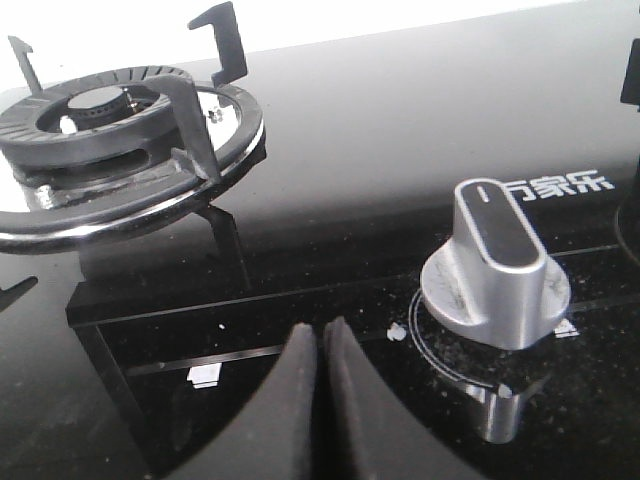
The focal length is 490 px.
Tell me which of the silver control knob located at (492, 265) and pixel (343, 362) is more distant from the lens.
Answer:
silver control knob located at (492, 265)
how far away is pixel (208, 354) from pixel (308, 360)
(Unit: inches)
Answer:
3.2
Is it the case that pixel (148, 58) is closer to the camera than pixel (303, 413)? (Y/N)
Answer:
N
How much distance separates the camera from pixel (308, 360), in inches?
Answer:
3.7
Roughly how far is pixel (303, 413) from pixel (310, 373) in the actual scene, in inches?
Answer:
0.5
Along the viewing direction, how far away is pixel (208, 354), in inches?
Answer:
6.5
